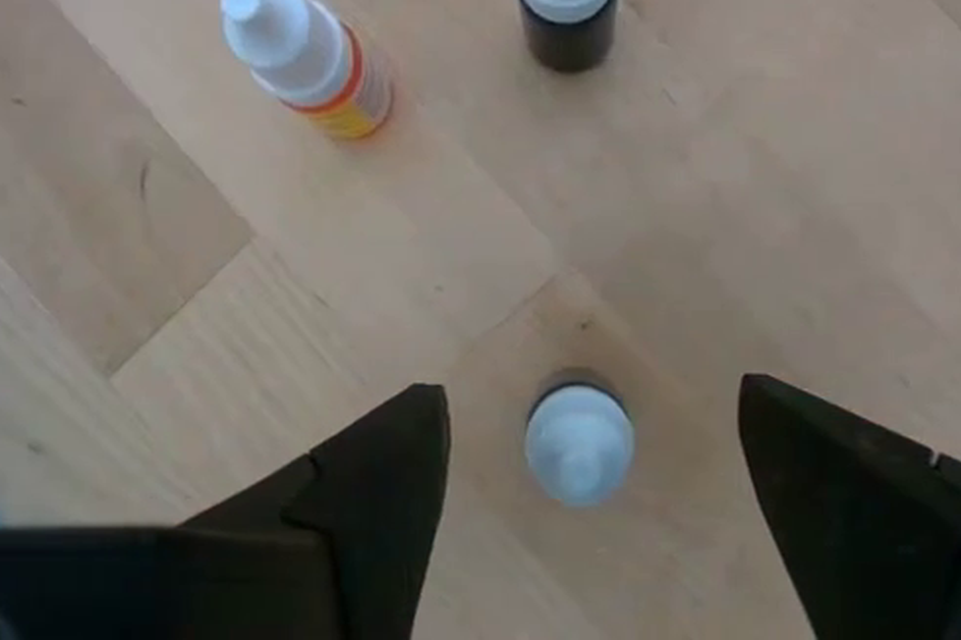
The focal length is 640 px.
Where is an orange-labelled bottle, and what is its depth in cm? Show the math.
Location: (307, 61)
Endpoints: (268, 90), (339, 19)
Apparent size = √((339 - 268)² + (90 - 19)²) = 100 px
Physical size ≈ 1.7 cm
Distance = focal length · physical size / apparent size = 640 · 1.7 / 100 = 10.9 cm
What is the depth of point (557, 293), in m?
0.13
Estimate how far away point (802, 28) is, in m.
0.13
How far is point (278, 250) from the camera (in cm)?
13.7
